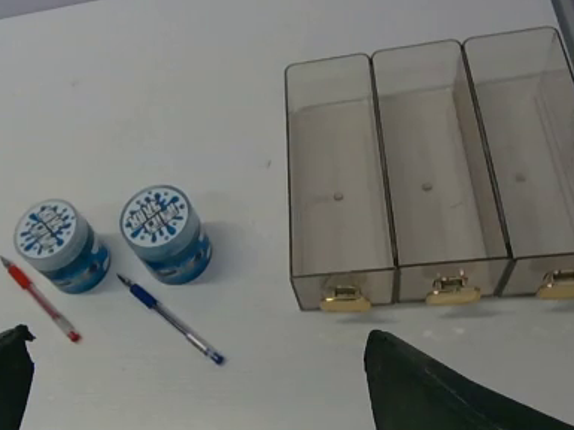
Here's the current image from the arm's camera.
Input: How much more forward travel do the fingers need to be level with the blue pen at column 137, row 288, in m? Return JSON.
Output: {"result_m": 0.25}
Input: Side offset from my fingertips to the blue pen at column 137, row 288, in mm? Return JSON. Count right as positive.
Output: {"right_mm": -71}
